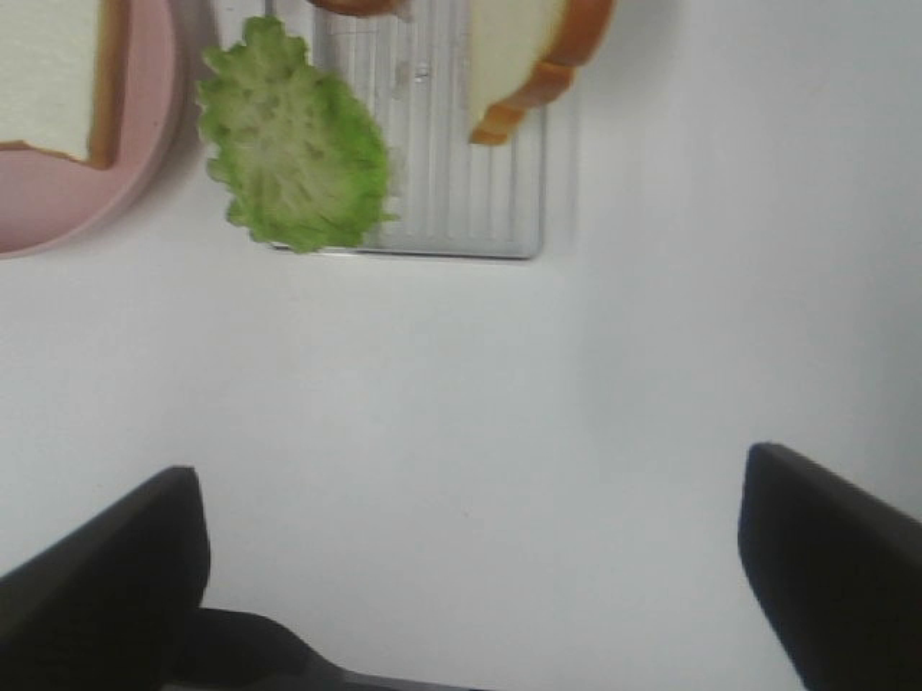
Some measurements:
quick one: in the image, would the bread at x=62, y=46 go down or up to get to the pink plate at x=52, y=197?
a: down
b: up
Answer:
a
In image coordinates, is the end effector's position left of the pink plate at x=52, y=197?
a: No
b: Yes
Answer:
a
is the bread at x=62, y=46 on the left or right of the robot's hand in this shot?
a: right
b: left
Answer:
b
